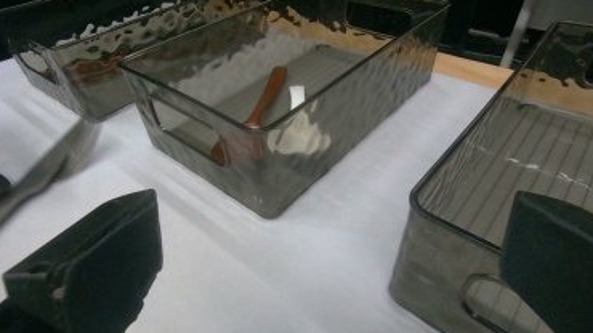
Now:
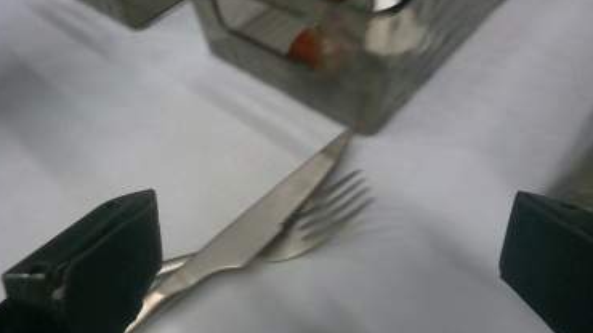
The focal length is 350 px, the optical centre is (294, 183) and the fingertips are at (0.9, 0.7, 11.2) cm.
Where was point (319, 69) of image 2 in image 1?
[227, 165]
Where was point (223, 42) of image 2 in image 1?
[161, 138]
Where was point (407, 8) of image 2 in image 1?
[285, 125]
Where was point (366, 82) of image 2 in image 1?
[259, 178]
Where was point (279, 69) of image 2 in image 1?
[201, 163]
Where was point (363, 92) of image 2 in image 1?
[258, 185]
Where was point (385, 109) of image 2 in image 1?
[283, 198]
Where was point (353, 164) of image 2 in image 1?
[255, 242]
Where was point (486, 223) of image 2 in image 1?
[355, 293]
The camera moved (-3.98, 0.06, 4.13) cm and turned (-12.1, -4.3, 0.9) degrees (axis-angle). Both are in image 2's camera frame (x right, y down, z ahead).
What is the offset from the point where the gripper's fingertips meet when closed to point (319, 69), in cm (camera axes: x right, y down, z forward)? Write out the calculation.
Match in image 1: (227, 165)
Lens distortion: small
Corrected for the turn = (227, 165) rotated by (12.1, 4.3, -0.9) degrees = (251, 90)
Parallax in x = 251 - 319 = -68 px
Pixels from centre = 251 - 294 = -43 px
Depth = (focal length · move right - pixels from centre · move ahead) / parallax = (350 · (-3.98) - (-43) · 4.13) / (-68) = (-1393 - (-177.59)) / (-68) = -1215.41 / (-68) = 17.9 cm
Right of the camera = (x - centre x) · depth / focal length = (319 - 294) · 17.9 / 350 = 1.3 cm
Down from the camera = (y - centre y) · depth / focal length = (69 - 183) · 17.9 / 350 = -5.8 cm
From the fingertips = (right, down, depth) - fingertips = (1.3, -5.8, 17.9) - (0.9, 0.7, 11.2) = (0.4, -6.5, 6.7) cm
Between the fingers? no
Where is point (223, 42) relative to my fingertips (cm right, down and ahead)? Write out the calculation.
Match in image 1: (161, 138)
Lens distortion: small
Corrected for the turn = (161, 138) rotated by (12.1, 4.3, -0.9) degrees = (183, 64)
Parallax in x = 183 - 223 = -40 px
Pixels from centre = 183 - 294 = -111 px
Depth = (focal length · move right - pixels from centre · move ahead) / parallax = (350 · (-3.98) - (-111) · 4.13) / (-40) = (-1393 - (-458.43)) / (-40) = -934.57 / (-40) = 23.4 cm
Right of the camera = (x - centre x) · depth / focal length = (223 - 294) · 23.4 / 350 = -4.7 cm
Down from the camera = (y - centre y) · depth / focal length = (42 - 183) · 23.4 / 350 = -9.4 cm
From the fingertips = (right, down, depth) - fingertips = (-4.7, -9.4, 23.4) - (0.9, 0.7, 11.2) = (-5.6, -10.1, 12.2) cm
Between the fingers? no
